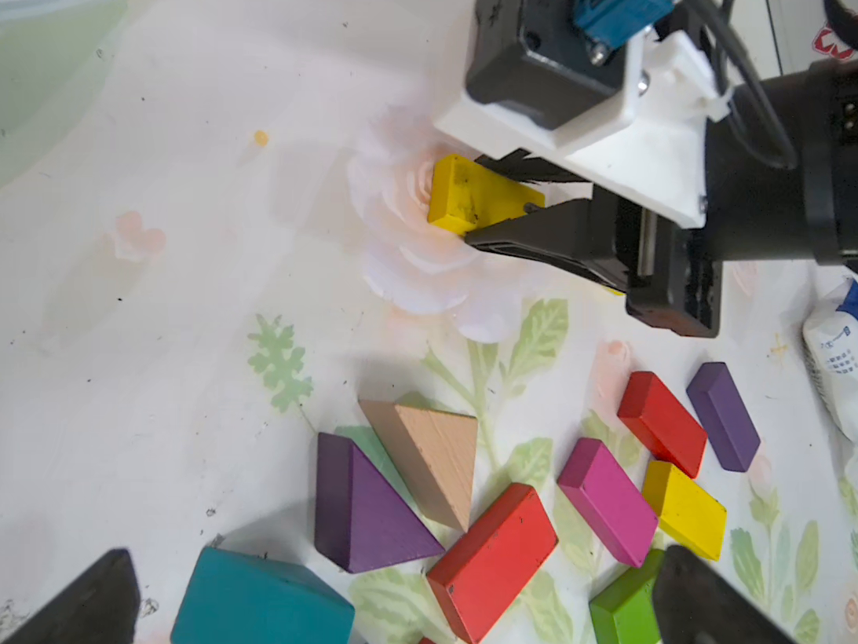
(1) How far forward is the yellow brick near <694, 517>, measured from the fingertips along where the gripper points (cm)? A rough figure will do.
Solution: 15 cm
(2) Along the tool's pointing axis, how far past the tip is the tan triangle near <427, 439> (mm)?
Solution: 92 mm
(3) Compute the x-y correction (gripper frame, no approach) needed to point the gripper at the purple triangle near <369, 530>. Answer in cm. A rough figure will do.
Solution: Left 1 cm and down 7 cm
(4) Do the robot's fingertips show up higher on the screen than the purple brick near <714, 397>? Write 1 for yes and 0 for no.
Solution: 0
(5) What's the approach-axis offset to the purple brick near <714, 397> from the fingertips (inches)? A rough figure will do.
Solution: 8 in
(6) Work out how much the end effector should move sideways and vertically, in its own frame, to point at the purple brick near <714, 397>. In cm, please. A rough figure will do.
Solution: Right 20 cm and down 12 cm
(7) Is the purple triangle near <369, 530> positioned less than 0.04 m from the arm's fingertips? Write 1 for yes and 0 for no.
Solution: 0
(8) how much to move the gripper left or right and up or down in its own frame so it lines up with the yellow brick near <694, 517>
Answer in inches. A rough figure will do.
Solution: Right 7 in and down 6 in
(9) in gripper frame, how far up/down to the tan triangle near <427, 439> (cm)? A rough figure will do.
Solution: Down 5 cm
